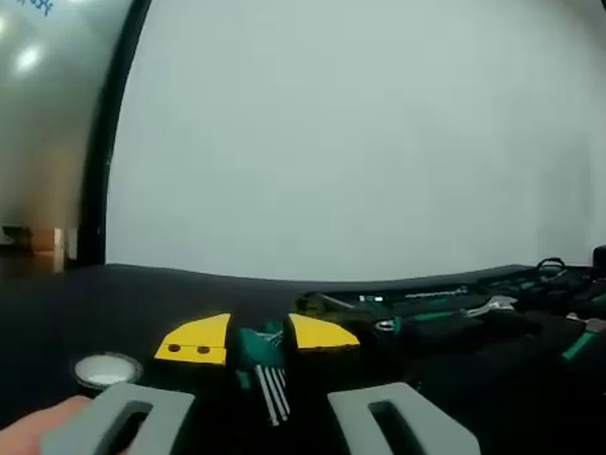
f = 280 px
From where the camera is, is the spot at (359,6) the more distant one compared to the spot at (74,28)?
yes
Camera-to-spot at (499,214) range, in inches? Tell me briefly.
27.6 inches or so.
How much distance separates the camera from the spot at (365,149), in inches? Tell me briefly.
Close to 25.7 inches.
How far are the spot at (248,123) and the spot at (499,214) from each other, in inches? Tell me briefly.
About 29.8 inches.
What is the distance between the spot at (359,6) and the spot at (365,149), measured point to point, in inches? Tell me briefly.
Somewhere around 18.3 inches.
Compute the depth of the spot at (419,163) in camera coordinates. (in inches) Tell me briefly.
The spot at (419,163) sits about 26.3 inches away.
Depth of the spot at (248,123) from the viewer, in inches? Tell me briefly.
Roughly 24.5 inches.
